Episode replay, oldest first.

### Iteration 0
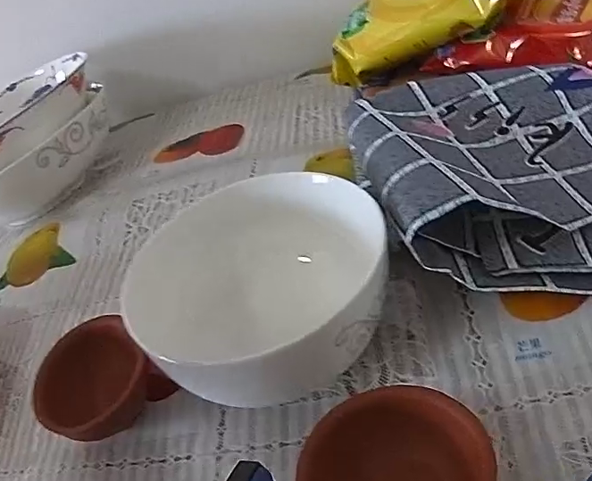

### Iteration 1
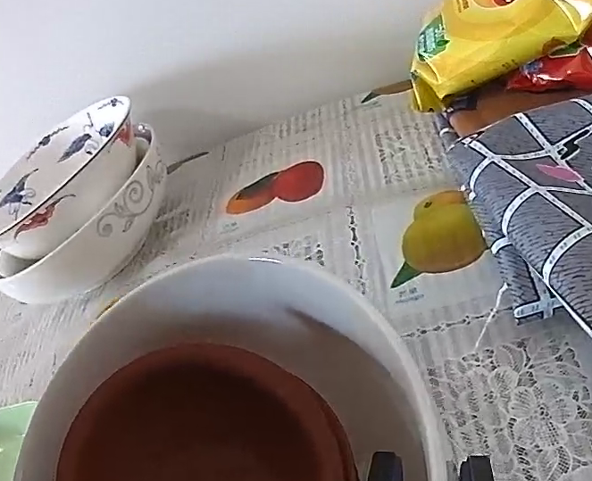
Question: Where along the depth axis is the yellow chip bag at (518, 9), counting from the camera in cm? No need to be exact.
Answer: About 35 centimetres.

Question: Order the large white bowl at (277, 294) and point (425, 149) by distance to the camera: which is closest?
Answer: The large white bowl at (277, 294).

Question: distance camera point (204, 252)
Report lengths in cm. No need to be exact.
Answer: About 41 centimetres.

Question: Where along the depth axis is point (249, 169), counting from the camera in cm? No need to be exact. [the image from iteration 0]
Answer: About 40 centimetres.

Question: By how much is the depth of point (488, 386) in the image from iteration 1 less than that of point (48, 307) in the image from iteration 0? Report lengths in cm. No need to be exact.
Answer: 12 centimetres.

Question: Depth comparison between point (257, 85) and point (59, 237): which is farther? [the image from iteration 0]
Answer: Point (257, 85).

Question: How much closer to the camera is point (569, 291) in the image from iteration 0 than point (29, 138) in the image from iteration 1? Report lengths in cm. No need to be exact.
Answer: 32 centimetres.

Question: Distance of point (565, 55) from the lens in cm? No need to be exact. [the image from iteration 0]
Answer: About 37 centimetres.

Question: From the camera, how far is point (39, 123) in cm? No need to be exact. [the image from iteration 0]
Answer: About 43 centimetres.

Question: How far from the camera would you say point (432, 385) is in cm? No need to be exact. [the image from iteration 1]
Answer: About 26 centimetres.

